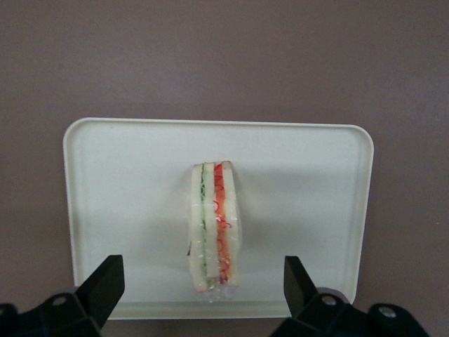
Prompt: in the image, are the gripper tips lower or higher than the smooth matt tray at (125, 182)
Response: lower

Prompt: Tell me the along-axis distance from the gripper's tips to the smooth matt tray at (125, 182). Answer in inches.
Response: 7.2

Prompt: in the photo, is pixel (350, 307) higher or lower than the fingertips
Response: lower

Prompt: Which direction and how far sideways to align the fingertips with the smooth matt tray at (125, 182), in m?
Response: 0.113 left

